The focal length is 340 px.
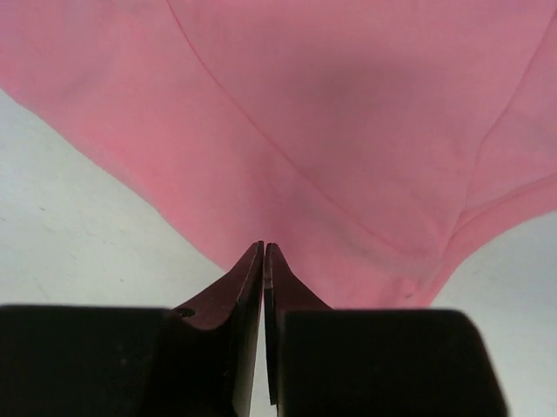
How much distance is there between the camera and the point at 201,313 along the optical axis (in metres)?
0.07

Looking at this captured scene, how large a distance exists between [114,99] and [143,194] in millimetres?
56

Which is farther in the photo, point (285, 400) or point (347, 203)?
point (347, 203)

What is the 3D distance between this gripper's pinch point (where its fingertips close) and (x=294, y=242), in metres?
0.05

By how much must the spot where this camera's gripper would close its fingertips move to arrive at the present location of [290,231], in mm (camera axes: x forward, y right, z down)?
(43, 13, -7)

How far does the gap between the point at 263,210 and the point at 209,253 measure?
0.05 meters

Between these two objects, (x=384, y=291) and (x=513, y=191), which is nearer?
(x=513, y=191)

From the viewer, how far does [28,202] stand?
0.751 ft

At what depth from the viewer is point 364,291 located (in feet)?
0.63

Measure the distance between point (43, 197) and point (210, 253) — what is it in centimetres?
12.0

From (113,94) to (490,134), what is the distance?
0.20 meters

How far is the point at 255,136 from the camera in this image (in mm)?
180

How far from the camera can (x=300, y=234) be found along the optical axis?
19.2 cm

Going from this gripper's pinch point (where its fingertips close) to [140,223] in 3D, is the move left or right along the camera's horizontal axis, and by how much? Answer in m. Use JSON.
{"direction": "left", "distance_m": 0.081}

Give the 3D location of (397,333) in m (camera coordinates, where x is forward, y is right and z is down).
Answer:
(0.032, 0.011, 0.011)

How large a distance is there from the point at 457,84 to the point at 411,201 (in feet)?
0.19

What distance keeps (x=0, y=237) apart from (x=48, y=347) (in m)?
0.28

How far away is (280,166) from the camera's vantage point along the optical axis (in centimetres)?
18.3

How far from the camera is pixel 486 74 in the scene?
0.491 ft

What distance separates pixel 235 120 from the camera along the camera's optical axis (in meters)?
0.18

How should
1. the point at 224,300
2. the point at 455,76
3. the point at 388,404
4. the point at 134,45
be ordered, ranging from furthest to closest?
the point at 134,45 → the point at 455,76 → the point at 224,300 → the point at 388,404

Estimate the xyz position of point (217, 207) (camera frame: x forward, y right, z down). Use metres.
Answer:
(0.200, -0.036, -0.004)

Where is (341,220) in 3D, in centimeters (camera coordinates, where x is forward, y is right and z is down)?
(18.5, 3.4, 0.4)

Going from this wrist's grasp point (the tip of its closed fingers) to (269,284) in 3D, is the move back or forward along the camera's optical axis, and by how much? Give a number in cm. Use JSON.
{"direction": "back", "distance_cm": 5.2}

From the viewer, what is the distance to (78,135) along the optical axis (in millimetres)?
201

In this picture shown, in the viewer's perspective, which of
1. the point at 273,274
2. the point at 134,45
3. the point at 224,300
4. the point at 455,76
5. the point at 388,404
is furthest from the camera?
the point at 134,45
